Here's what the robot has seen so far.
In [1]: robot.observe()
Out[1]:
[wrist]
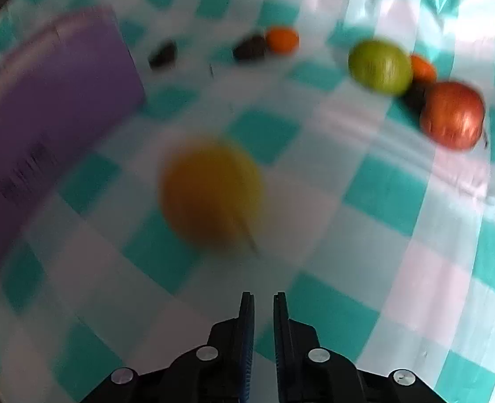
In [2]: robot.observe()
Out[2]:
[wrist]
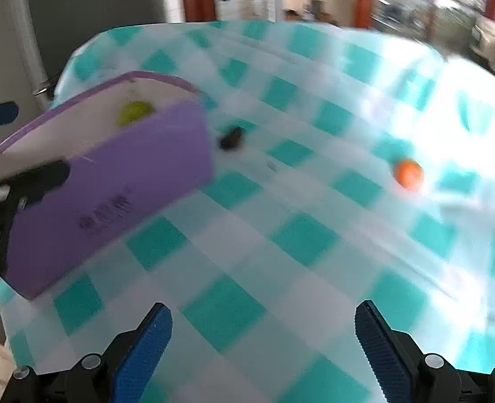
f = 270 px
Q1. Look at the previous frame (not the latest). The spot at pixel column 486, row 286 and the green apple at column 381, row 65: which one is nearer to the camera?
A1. the spot at pixel column 486, row 286

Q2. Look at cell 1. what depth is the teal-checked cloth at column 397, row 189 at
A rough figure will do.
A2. approx. 18 centimetres

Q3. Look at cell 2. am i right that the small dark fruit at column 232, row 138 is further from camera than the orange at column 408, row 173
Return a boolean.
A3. true

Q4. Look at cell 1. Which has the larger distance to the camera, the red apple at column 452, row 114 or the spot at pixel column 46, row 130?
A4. the spot at pixel column 46, row 130

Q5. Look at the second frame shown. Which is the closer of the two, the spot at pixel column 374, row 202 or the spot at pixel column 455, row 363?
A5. the spot at pixel column 455, row 363

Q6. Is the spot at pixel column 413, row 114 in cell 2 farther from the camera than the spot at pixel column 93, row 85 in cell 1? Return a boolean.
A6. true

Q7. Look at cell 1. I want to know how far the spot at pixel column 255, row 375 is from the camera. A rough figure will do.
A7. approx. 13 centimetres

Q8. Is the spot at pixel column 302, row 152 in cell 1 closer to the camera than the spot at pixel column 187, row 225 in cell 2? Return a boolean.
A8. true

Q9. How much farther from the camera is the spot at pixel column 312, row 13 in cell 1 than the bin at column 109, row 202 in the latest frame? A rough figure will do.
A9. 5 centimetres

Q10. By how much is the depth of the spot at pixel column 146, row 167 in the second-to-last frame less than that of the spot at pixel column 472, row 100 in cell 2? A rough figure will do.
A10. 5 centimetres

